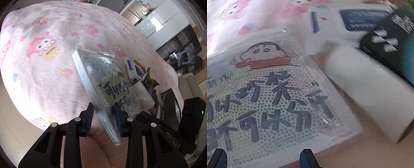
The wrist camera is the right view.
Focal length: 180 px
camera-to-white packet located at 339,25 distance (mm) ... 243
estimated 3D distance, the white roll located at 374,93 to the white packet located at 339,25 (mm) ... 120
closer to camera (the white roll located at 374,93 vs point 302,12) ... white roll located at 374,93
direct distance point 405,84–point 302,69 (mm) ... 114
Euclidean point 302,12–point 260,104 (mm) ... 179
camera depth of point 302,69 (mm) ... 202
